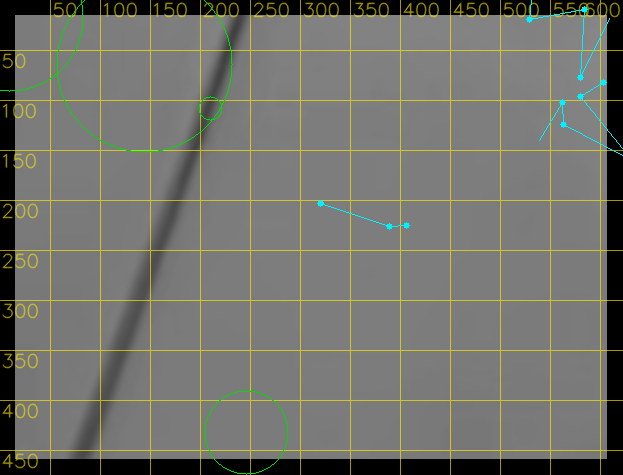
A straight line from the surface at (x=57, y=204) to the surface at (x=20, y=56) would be 54mm long.
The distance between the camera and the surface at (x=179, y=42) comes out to 336mm.
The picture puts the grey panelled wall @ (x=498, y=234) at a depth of 363mm.
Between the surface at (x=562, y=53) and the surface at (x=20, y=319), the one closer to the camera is the surface at (x=20, y=319).
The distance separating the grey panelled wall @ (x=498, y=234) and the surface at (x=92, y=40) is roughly 165mm.
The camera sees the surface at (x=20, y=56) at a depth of 324mm.
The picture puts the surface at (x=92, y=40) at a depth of 326mm.
